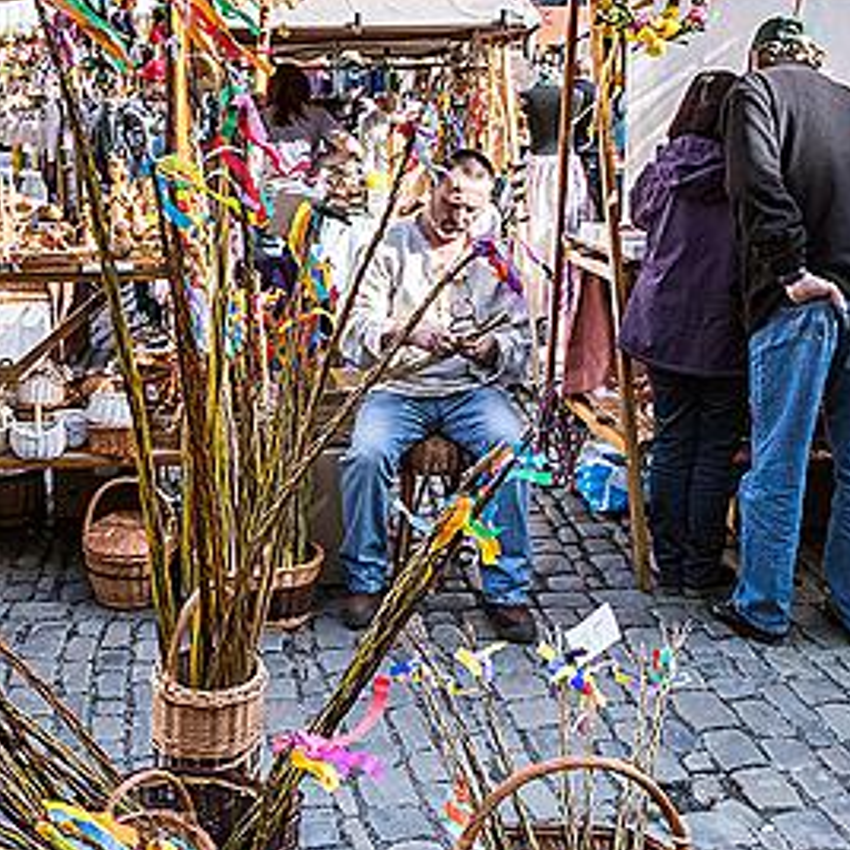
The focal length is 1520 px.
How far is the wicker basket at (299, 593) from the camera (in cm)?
442.6
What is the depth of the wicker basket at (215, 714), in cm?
256.4
